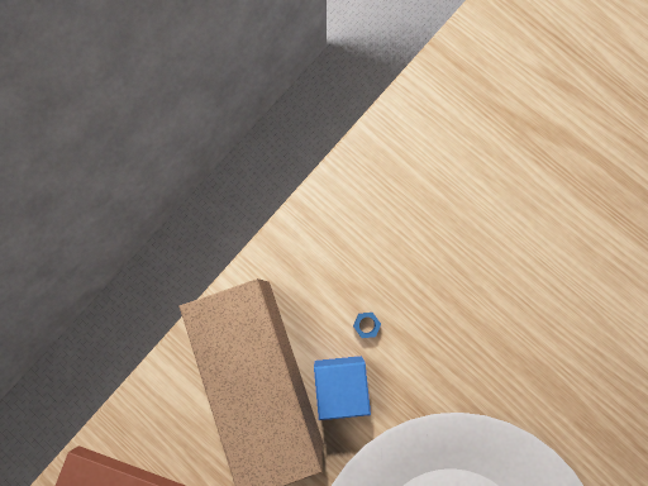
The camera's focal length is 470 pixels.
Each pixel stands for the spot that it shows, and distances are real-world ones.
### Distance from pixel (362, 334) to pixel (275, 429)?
3 inches.

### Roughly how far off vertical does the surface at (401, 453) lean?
65°.

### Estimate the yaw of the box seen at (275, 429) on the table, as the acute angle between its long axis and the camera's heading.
18°.

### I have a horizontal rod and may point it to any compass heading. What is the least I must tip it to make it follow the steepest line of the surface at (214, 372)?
0°.

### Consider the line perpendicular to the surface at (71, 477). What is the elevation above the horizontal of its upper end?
90°.

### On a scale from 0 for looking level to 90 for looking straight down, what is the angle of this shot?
83°.

